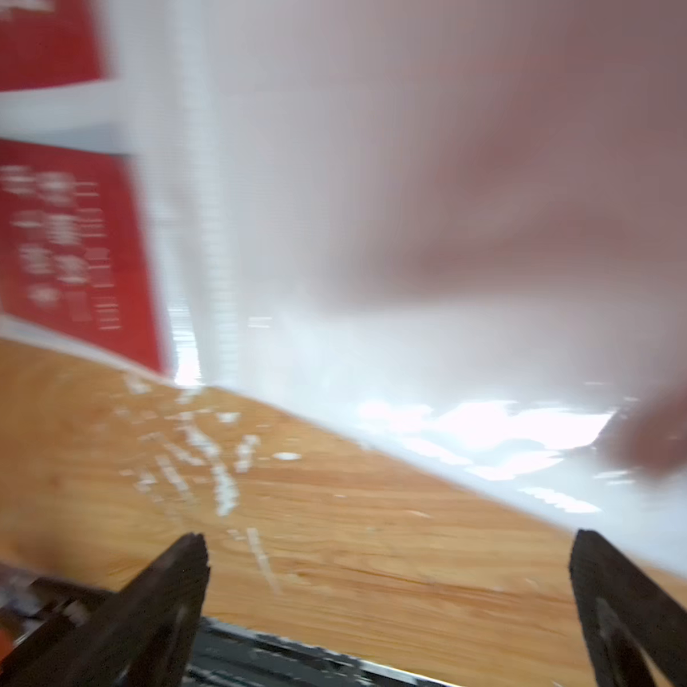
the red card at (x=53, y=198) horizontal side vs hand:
left
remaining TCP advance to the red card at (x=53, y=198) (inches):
5
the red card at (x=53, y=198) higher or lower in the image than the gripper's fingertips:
higher
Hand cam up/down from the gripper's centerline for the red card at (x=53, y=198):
up
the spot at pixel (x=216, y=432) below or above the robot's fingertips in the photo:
above
